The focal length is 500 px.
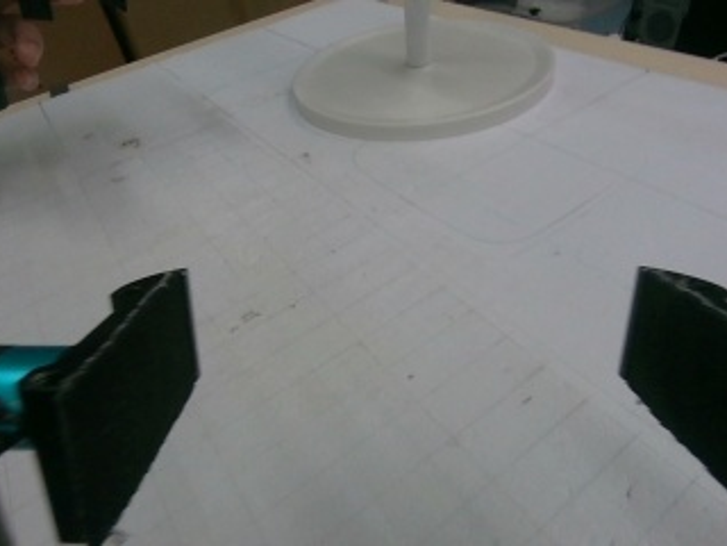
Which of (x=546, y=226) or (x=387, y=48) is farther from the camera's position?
(x=387, y=48)

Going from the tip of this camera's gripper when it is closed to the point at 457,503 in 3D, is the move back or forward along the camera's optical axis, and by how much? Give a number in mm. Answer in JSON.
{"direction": "forward", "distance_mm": 49}

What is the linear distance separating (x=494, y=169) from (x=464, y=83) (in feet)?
0.339

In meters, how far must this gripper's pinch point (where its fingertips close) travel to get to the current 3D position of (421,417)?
0.089

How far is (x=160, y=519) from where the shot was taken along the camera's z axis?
170 mm

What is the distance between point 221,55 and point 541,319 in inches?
17.70

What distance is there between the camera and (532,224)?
25.7 cm

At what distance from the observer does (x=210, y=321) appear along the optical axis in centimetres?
23.6

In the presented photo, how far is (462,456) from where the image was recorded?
0.173 m

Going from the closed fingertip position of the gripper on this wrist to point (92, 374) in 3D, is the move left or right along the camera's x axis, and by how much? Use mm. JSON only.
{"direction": "left", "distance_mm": 43}

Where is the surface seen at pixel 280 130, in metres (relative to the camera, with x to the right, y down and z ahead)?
(-0.062, -0.107, 0.371)

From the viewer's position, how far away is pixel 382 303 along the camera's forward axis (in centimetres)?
23.0

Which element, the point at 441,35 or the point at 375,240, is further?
the point at 441,35

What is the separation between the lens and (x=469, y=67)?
384 mm

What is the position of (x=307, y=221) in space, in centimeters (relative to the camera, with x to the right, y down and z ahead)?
(-3.2, -2.9, 28.4)

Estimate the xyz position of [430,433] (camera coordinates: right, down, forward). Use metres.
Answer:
(0.024, 0.058, 0.181)

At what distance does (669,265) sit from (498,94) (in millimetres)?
177

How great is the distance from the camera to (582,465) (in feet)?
0.544

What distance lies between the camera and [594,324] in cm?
20.7

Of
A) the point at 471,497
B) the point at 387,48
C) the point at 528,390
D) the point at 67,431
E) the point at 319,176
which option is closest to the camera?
the point at 67,431

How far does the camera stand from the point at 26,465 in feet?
0.628

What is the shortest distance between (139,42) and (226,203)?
166.5 cm

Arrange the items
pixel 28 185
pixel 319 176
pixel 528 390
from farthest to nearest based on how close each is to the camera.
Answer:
1. pixel 28 185
2. pixel 319 176
3. pixel 528 390

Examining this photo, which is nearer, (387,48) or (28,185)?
(28,185)

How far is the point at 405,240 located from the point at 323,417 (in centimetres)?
10.8

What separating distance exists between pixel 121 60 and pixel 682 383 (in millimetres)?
2042

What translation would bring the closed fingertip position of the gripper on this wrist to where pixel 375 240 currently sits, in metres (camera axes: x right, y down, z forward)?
(0.000, -0.024, 0.152)
